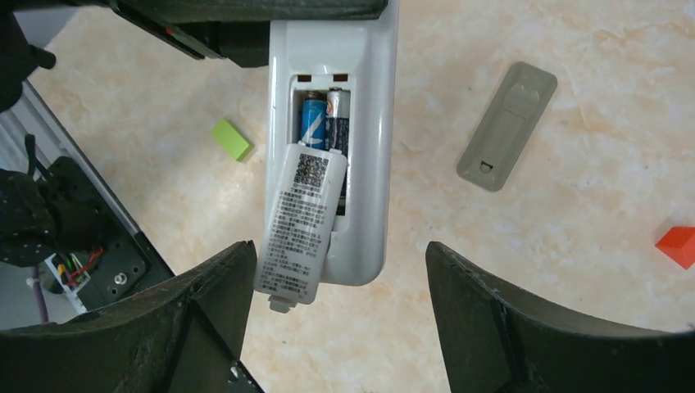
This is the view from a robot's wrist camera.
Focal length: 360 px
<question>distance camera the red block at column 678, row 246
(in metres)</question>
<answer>around 0.315 metres</answer>
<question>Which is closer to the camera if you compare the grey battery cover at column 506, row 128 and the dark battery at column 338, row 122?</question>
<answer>the dark battery</answer>
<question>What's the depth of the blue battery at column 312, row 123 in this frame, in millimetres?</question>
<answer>around 131 millimetres</answer>
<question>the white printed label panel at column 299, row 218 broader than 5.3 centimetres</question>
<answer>no</answer>
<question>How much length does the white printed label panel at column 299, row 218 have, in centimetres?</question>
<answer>around 5.5 centimetres</answer>
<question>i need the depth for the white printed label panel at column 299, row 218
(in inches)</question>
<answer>around 5.1 inches</answer>
